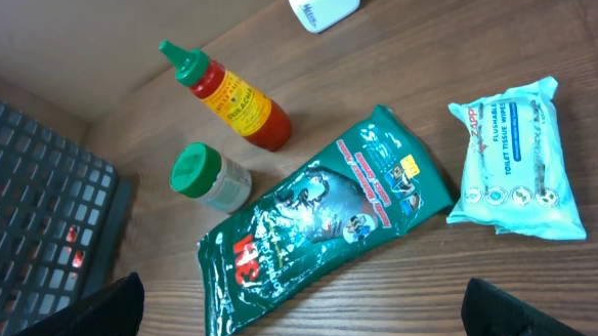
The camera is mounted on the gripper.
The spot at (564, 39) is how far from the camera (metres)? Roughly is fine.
The spot at (564, 39) sits about 0.29 metres away.
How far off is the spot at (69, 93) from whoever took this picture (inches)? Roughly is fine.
Close to 36 inches.
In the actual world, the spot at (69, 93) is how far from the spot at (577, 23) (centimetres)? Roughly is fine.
Somewhere around 107 centimetres.
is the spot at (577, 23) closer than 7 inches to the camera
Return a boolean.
false
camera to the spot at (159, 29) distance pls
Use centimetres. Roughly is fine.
Approximately 71 centimetres.
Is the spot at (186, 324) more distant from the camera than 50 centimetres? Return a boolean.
false
